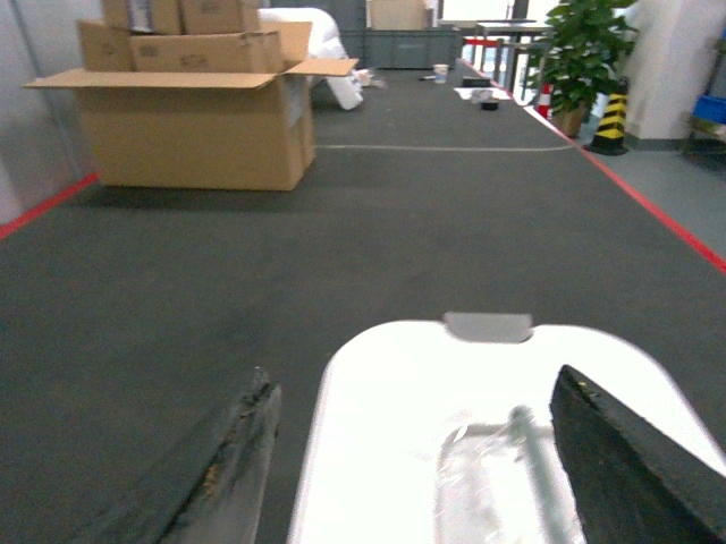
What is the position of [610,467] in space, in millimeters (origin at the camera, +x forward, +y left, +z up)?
(77, -41, -32)

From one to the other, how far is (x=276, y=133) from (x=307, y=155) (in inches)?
8.32

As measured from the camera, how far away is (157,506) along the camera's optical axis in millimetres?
64

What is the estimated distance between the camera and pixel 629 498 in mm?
73

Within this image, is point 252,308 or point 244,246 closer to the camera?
point 252,308

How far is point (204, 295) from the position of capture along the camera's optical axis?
2.235 ft

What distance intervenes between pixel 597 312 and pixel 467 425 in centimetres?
45.3

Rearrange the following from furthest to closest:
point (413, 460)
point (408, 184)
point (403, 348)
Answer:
1. point (408, 184)
2. point (403, 348)
3. point (413, 460)

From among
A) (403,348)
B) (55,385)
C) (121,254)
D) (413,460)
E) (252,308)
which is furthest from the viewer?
(121,254)

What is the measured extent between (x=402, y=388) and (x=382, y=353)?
0.113ft

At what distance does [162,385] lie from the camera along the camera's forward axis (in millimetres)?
523

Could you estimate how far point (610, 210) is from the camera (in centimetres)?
94.2

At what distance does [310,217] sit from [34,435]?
583 millimetres

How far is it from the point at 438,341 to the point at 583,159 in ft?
3.639

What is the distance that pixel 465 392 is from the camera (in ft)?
0.955

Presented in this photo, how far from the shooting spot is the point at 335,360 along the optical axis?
0.319 meters

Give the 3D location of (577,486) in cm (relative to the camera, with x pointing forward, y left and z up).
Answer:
(8.9, -4.1, -4.0)

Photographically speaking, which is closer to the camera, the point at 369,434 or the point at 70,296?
the point at 369,434

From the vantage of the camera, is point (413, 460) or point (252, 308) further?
point (252, 308)

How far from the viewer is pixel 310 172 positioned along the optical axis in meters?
1.144

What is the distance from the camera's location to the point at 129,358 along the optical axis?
562 millimetres

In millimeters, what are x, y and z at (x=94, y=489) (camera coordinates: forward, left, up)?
(411, 250, -187)

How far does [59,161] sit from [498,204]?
0.993 meters
